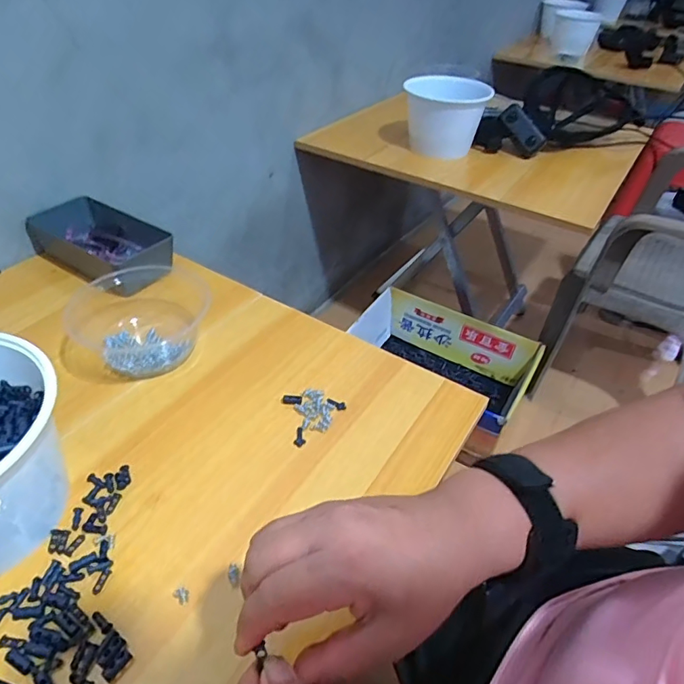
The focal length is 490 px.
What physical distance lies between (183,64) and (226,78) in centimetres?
9.2

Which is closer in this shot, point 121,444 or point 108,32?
point 121,444

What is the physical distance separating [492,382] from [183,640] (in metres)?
0.942

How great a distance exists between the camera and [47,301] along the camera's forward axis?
59.7 cm

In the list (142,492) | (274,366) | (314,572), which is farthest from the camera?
(274,366)

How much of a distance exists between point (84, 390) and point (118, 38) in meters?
0.464

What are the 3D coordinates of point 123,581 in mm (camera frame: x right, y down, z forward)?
(-155, 170, 351)

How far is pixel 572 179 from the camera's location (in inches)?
39.86

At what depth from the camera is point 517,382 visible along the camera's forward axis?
43.81 inches

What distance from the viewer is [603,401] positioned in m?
1.171

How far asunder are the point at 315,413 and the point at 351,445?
0.158 feet

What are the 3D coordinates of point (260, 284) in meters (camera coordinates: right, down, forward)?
(-0.184, -0.129, 1.113)

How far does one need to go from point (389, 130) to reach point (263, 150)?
0.286m

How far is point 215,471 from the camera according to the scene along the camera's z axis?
424 millimetres

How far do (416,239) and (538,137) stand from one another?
61.5cm

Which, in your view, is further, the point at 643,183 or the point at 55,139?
the point at 643,183

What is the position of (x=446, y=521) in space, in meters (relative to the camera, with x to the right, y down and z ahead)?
(0.055, 0.094, 0.259)

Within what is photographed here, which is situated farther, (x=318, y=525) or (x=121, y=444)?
(x=121, y=444)

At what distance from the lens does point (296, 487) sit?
1.365 ft

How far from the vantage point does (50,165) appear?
62.0 cm

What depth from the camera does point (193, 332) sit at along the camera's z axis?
0.535 m

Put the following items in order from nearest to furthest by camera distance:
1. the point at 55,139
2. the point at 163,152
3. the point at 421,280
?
the point at 55,139
the point at 163,152
the point at 421,280

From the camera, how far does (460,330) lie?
113.9 centimetres
